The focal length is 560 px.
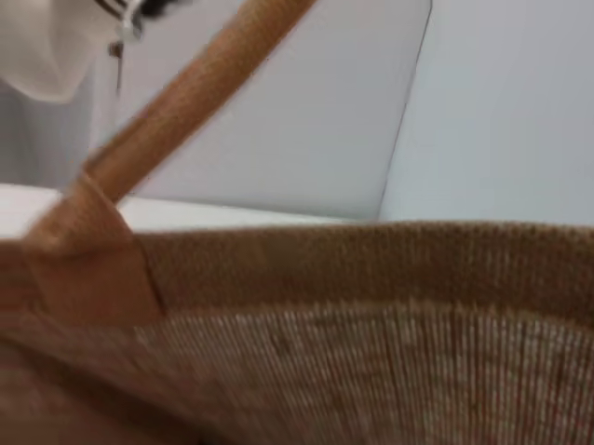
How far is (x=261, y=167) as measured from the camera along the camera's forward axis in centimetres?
79.1

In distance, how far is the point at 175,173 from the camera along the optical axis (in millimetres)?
755

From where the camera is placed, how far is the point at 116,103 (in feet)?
2.299

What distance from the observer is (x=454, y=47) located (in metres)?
0.733

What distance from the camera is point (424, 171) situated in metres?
0.770

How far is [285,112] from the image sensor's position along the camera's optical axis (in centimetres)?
77.5

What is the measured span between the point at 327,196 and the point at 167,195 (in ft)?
0.769

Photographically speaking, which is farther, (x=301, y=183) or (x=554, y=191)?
(x=301, y=183)

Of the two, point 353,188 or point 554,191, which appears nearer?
point 554,191

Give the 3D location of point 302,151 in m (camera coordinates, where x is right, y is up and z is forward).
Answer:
(0.007, 0.102, 0.803)

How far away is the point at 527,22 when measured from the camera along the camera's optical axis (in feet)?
2.002

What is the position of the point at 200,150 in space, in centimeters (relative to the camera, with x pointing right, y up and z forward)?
(-12.9, 9.6, 75.5)

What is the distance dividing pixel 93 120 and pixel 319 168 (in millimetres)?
312

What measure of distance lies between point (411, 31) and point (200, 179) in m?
0.360

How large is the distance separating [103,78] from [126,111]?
0.045 m

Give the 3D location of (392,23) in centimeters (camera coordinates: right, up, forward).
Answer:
(13.2, 27.5, 78.3)

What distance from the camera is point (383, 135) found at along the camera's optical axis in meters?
0.838

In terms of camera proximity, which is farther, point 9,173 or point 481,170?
point 9,173

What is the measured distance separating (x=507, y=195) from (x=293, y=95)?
316 millimetres

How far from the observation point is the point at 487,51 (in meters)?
0.670

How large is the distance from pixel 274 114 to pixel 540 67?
0.338 m
